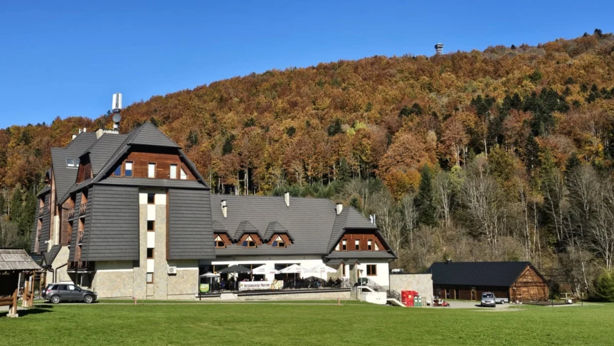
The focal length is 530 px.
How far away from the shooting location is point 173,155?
156 feet

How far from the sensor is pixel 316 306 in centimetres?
3844

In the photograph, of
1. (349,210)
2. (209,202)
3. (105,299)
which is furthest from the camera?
(349,210)

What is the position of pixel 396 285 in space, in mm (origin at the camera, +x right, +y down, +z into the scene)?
(8945, 11214, 52719)

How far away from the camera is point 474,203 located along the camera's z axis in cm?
7831

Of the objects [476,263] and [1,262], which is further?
[476,263]

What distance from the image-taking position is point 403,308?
42719 mm

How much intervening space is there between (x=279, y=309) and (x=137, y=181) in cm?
1873

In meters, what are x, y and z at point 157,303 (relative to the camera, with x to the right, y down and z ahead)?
(-10.20, 8.92, 36.19)

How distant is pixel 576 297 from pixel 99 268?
53.8 meters

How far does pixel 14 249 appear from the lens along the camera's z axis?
952 inches

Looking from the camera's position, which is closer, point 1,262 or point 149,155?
point 1,262

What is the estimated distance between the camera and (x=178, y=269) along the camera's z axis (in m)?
45.3

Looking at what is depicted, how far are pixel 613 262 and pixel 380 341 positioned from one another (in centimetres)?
5473

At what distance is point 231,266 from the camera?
48.0m

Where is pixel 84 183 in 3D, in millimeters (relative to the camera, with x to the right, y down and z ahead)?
(-19547, 900, 46531)

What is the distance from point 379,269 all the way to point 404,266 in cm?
2064

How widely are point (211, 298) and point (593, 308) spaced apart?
110 feet

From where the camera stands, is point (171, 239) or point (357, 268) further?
point (357, 268)

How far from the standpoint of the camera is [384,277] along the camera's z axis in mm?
56531

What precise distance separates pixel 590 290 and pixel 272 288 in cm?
3925

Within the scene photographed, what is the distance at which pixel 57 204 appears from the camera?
169 feet

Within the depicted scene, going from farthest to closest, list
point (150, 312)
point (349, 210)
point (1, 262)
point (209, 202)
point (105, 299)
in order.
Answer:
point (349, 210) → point (209, 202) → point (105, 299) → point (150, 312) → point (1, 262)
